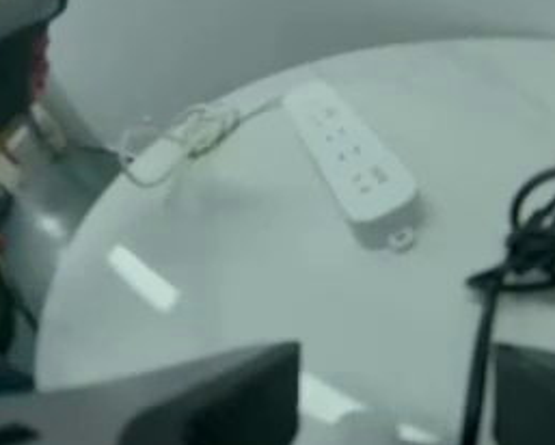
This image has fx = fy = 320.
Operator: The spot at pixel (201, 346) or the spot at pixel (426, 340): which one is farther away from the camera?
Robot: the spot at pixel (201, 346)
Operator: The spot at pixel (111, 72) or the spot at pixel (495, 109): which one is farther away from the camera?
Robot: the spot at pixel (111, 72)
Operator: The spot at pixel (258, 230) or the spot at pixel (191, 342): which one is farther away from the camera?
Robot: the spot at pixel (258, 230)
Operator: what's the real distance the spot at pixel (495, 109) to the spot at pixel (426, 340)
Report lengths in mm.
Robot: 205 mm
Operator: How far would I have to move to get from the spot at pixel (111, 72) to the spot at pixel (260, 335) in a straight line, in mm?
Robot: 1431 mm
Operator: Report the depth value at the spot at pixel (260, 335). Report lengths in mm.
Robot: 204 mm
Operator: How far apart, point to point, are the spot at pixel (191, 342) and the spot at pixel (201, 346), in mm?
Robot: 10 mm
